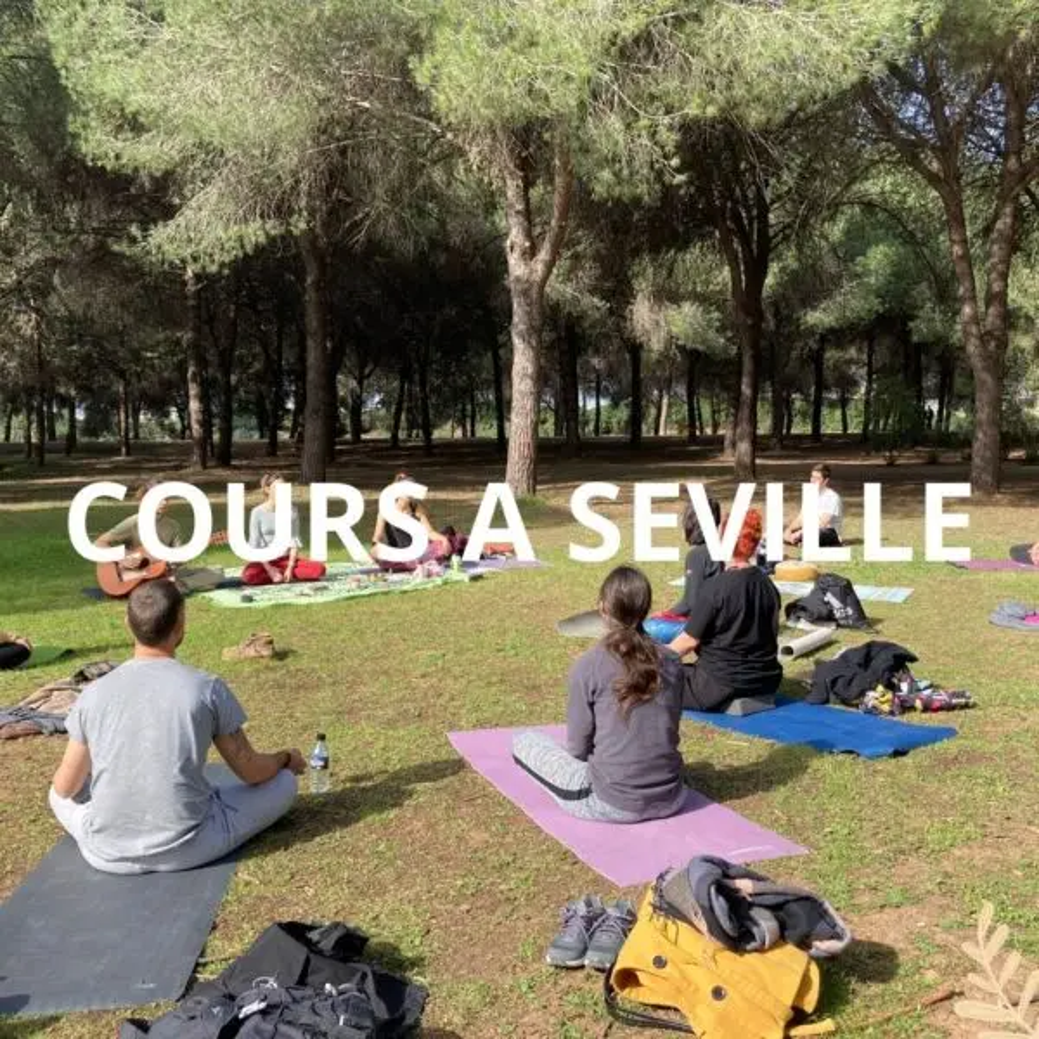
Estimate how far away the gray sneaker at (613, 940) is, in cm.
357.2
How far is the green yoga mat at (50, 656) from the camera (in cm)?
793.4
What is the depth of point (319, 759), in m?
5.340
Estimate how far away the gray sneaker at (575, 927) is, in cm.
361.5
